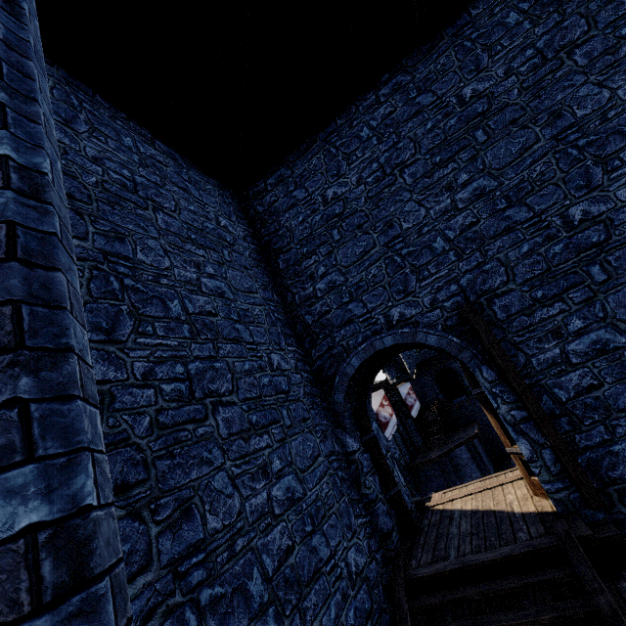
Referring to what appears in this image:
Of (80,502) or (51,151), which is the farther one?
(51,151)

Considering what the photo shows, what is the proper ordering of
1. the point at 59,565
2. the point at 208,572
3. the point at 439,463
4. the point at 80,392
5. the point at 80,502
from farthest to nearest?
the point at 439,463
the point at 208,572
the point at 80,392
the point at 80,502
the point at 59,565

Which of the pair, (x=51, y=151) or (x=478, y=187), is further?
(x=478, y=187)

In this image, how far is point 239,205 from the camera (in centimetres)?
859

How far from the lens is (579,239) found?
539 centimetres

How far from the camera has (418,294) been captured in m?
6.46

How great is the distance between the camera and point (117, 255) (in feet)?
13.4

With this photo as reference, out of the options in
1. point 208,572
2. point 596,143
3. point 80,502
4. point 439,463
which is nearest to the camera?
point 80,502

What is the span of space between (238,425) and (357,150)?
6.77 metres

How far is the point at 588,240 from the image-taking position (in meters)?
5.34

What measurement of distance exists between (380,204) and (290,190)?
259 centimetres

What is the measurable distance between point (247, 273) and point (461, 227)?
15.0 feet

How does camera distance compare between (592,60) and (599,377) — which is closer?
(599,377)

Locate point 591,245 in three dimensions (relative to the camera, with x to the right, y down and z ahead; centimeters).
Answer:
(472, -115, 531)

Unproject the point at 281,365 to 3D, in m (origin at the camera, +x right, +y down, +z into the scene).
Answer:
(-0.63, 1.03, 6.18)

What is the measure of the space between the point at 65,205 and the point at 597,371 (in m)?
6.95

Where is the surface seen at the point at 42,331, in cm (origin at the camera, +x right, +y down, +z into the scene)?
(-99, 7, 115)

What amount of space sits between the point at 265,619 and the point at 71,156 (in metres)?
6.12

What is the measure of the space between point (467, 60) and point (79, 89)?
24.9 ft

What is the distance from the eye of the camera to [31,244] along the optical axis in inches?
50.4

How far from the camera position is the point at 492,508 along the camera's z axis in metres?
6.09

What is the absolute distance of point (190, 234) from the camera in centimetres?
582

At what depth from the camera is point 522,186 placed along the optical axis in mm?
5906
